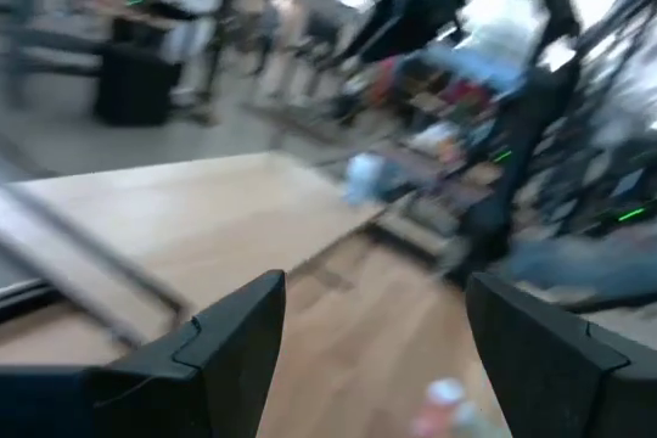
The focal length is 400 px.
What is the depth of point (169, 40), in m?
3.39
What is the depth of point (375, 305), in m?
0.60
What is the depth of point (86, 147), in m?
2.49
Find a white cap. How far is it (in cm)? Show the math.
Location: (447, 389)
Endpoints: (427, 392), (464, 392)
Span in pixels = 464 - 427 = 37 px
Actual span ≈ 4.2 cm
Depth = focal length · actual span / span in pixels = 400 · 4.2 / 37 = 45.4 cm
